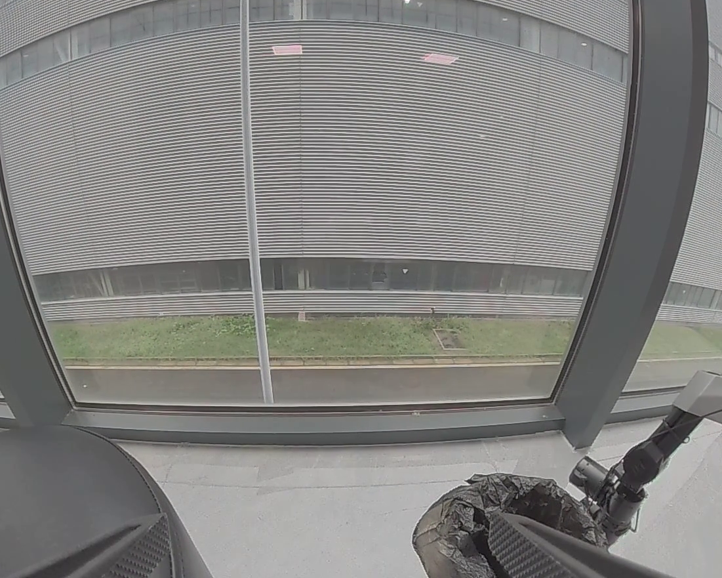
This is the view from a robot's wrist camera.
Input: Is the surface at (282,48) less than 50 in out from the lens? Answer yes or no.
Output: yes
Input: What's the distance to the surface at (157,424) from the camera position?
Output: About 71.4 cm.
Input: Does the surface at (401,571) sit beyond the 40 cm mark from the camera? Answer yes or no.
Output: yes
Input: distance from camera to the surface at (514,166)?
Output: 68.6 cm.
